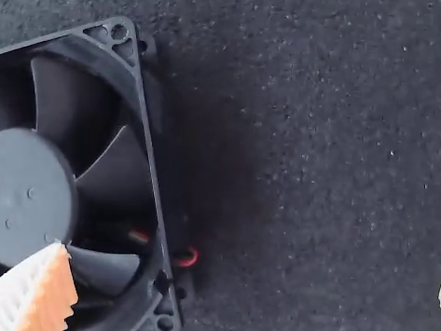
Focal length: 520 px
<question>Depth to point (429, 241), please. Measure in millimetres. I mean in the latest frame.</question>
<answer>166</answer>
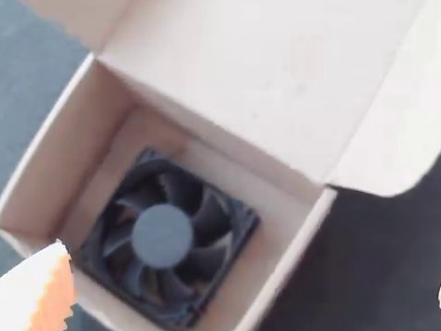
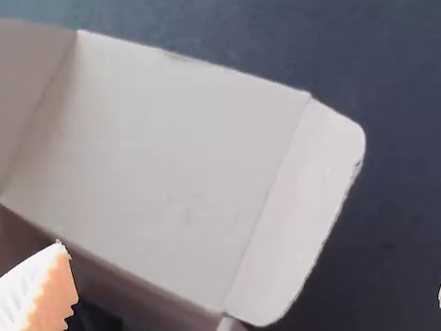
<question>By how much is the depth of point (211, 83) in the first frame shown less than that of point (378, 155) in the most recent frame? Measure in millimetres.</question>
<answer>205</answer>
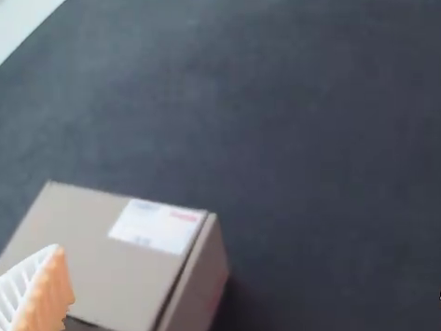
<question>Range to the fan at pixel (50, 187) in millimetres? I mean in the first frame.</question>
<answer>142</answer>
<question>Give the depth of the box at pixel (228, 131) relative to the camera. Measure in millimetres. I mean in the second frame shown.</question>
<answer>285</answer>
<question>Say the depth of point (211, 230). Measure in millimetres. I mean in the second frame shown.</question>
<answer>339</answer>
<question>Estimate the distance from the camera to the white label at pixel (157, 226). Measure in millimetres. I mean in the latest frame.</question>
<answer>410</answer>
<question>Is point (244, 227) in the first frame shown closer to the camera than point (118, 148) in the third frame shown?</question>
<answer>Yes.</answer>
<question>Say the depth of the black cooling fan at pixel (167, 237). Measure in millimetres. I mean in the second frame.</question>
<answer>332</answer>
